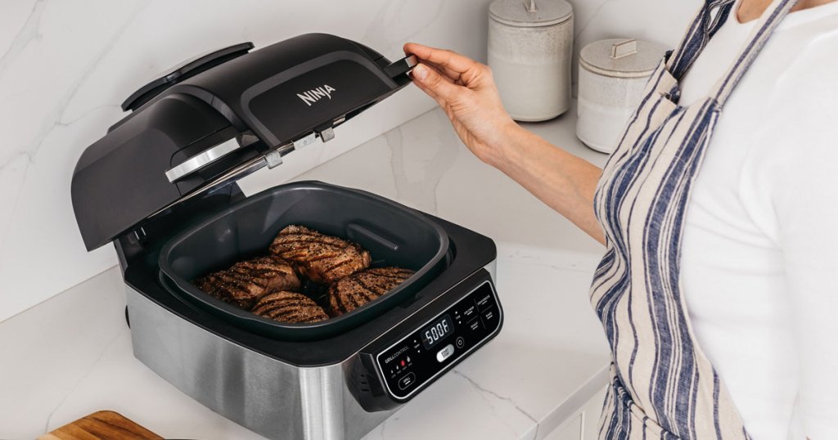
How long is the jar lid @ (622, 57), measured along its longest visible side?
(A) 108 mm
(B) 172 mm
(A) 108 mm
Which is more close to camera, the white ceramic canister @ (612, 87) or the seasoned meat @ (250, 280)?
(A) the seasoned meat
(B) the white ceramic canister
(A) the seasoned meat
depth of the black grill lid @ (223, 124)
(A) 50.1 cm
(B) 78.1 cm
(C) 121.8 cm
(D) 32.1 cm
(C) 121.8 cm
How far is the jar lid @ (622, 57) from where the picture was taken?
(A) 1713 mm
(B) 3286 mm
(A) 1713 mm
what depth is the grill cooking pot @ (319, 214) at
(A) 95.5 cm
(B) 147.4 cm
(B) 147.4 cm
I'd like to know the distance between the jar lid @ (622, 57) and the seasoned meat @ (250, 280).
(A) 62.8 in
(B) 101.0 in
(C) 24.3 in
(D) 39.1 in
(C) 24.3 in
